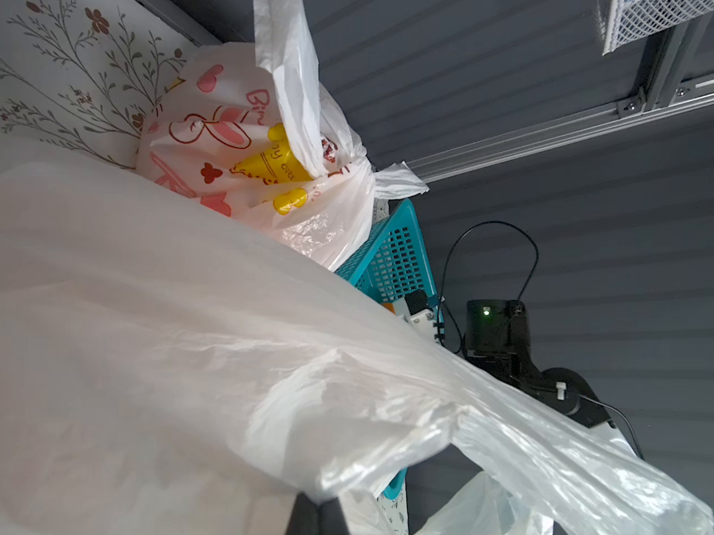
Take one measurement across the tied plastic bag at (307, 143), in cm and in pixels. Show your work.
Physical size ≈ 20.9 cm
Opposite edges: (192, 57), (379, 197)
Size in the image = √((379 − 192)² + (197 − 57)²) = 234 px
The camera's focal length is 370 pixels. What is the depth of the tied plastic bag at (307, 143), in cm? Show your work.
Depth = focal length × physical size ÷ size in the image = 370 × 20.9 ÷ 234 = 33.0 cm
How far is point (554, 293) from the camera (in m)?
0.662
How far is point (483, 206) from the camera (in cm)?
74.0
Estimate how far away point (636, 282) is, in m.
0.600
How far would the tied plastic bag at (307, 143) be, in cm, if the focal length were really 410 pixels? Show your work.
Depth = focal length × physical size ÷ size in the image = 410 × 20.9 ÷ 234 = 36.6 cm
